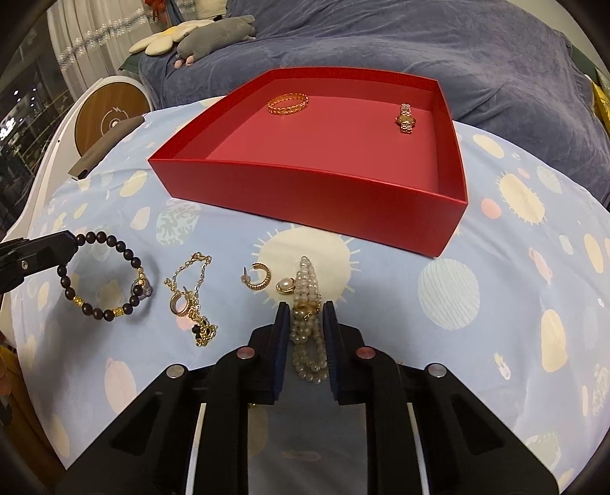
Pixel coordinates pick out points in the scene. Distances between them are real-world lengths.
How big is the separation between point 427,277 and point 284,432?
0.12m

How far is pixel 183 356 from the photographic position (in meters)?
0.12

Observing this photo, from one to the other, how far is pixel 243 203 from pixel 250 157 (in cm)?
7.9

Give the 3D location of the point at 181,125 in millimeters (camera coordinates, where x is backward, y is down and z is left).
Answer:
(-311, -202, 205)

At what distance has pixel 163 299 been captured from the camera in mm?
144

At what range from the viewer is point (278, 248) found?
15.6 cm

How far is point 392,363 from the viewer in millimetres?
71

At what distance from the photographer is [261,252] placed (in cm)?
15.6

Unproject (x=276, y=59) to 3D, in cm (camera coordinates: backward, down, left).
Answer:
(-61.3, -64.5, 9.8)

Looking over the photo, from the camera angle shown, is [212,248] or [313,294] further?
[212,248]

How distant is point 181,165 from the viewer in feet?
0.50

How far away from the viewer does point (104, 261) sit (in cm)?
17.2

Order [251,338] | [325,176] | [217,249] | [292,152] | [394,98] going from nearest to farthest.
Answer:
[251,338]
[325,176]
[217,249]
[292,152]
[394,98]

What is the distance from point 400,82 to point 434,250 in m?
0.24

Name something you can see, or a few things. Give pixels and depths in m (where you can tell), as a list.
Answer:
- dark bead bracelet (103,274)
- red box (305,198): 0.136 m
- gold chain (191,297)
- gold bangle (287,104)
- gold watch (405,118): 0.221 m
- pearl bracelet (307,324)

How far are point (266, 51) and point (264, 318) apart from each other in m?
0.91

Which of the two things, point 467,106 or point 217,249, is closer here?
point 217,249

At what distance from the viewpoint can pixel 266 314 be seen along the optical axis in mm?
133
